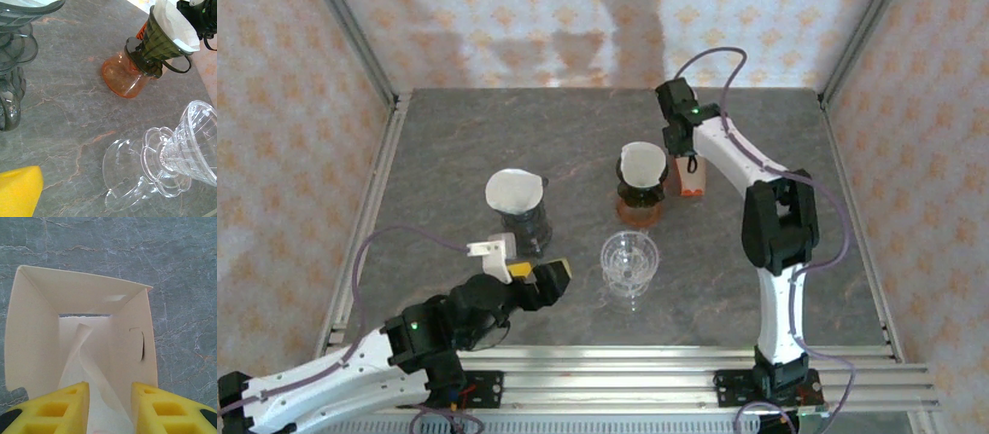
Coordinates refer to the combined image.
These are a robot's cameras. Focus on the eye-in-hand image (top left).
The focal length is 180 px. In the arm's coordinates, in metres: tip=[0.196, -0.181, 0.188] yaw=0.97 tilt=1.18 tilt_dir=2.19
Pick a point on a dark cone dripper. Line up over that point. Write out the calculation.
Dark cone dripper: at (159, 43)
Where the gripper would land: (33, 205)
Error right in the image ≈ 0.086 m
Error up in the image ≈ 0.221 m
Image right, in the arm's axes = (cos(yaw), sin(yaw)) = (cos(0.97), sin(0.97)) = (0.565, 0.825)
Image up, in the arm's axes = (-sin(yaw), cos(yaw)) = (-0.825, 0.565)
Move = error right × image right + error up × image up = 0.086 × (0.565, 0.825) + 0.221 × (-0.825, 0.565) = (-0.134, 0.196) m
Goal = tip + move = (0.196, -0.181) + (-0.134, 0.196) = (0.062, 0.015) m
Length of the move = √((-0.134)² + 0.196²) = 0.237 m
Already lined up (within 0.02 m)? 0.237 ≥ 0.02, so no
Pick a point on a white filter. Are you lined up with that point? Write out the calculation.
White filter: at (176, 24)
Where the gripper would land: (33, 205)
Error right in the image ≈ 0.092 m
Error up in the image ≈ 0.237 m
Image right, in the arm's axes = (cos(yaw), sin(yaw)) = (cos(0.97), sin(0.97)) = (0.565, 0.825)
Image up, in the arm's axes = (-sin(yaw), cos(yaw)) = (-0.825, 0.565)
Move = error right × image right + error up × image up = 0.092 × (0.565, 0.825) + 0.237 × (-0.825, 0.565) = (-0.144, 0.210) m
Goal = tip + move = (0.196, -0.181) + (-0.144, 0.210) = (0.052, 0.029) m
Length of the move = √((-0.144)² + 0.210²) = 0.255 m
Lined up (within 0.02 m)? 0.255 ≥ 0.02, so no
